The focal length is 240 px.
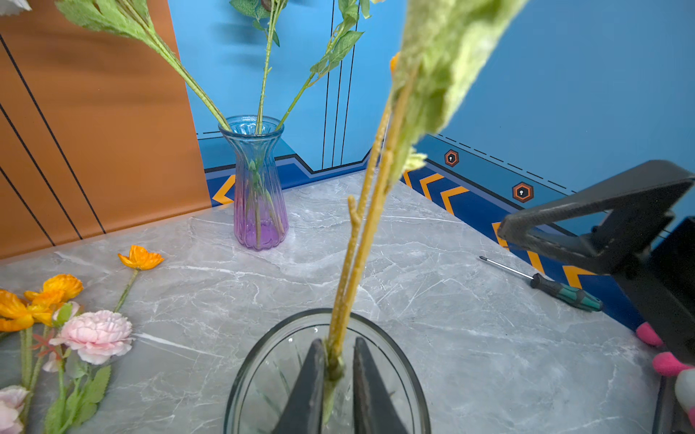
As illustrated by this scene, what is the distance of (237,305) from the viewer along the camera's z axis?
0.389m

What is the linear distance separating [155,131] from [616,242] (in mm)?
628

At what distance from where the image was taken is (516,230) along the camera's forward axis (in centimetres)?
14.1

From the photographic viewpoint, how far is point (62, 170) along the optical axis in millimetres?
418

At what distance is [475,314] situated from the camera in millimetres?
426

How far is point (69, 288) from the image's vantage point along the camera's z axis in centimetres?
33.3

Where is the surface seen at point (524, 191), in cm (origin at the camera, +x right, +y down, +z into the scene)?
(44.5, -4.6, 58.2)

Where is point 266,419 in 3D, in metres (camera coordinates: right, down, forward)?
(-0.037, 0.100, 0.125)

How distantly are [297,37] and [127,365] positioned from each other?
0.614 m

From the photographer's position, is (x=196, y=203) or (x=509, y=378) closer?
(x=509, y=378)

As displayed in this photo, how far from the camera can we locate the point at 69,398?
0.881 feet

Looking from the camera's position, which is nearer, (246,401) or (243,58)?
(246,401)

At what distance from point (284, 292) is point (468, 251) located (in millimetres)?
419

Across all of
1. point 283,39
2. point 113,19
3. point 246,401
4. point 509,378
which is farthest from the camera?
point 283,39

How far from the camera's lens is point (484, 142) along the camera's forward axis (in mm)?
629

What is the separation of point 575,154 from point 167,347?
78.5 centimetres

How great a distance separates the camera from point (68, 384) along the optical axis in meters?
0.281

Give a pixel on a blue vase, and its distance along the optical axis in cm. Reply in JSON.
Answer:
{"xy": [259, 210], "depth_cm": 44.3}
